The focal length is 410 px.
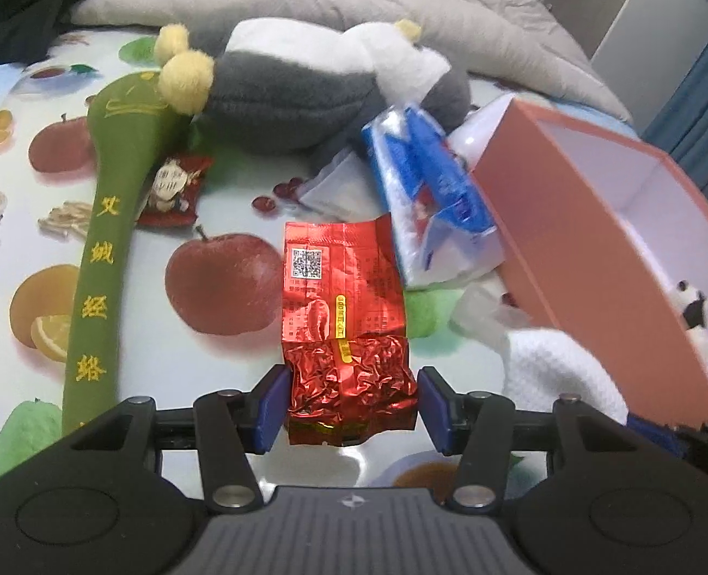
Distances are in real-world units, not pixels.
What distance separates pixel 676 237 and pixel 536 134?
1.036 ft

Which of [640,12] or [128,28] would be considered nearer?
[128,28]

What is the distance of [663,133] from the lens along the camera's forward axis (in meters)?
1.789

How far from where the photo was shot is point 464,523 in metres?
0.055

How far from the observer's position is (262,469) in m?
0.204

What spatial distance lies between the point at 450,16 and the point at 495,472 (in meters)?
0.700

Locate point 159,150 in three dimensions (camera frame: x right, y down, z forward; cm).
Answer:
(-15.6, -11.0, 28.7)

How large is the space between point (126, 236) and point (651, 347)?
13.60 inches

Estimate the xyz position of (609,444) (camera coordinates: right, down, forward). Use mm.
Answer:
(58, 36, 74)

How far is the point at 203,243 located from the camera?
281 millimetres

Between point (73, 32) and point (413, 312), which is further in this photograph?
point (73, 32)

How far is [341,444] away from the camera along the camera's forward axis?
147 millimetres

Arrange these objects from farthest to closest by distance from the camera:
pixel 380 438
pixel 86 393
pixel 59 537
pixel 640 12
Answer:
pixel 640 12 > pixel 380 438 > pixel 86 393 > pixel 59 537

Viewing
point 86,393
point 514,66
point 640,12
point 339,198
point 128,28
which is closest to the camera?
point 86,393

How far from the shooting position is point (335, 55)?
308mm

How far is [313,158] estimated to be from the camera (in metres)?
0.344

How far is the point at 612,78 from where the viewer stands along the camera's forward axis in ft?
5.187

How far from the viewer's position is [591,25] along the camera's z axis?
144.8 cm

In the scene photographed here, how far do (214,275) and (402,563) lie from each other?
9.80 inches

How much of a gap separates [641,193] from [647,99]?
1.997 metres

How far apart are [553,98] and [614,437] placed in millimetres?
830

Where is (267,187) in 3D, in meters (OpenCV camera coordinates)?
(-0.073, -0.085, 0.332)
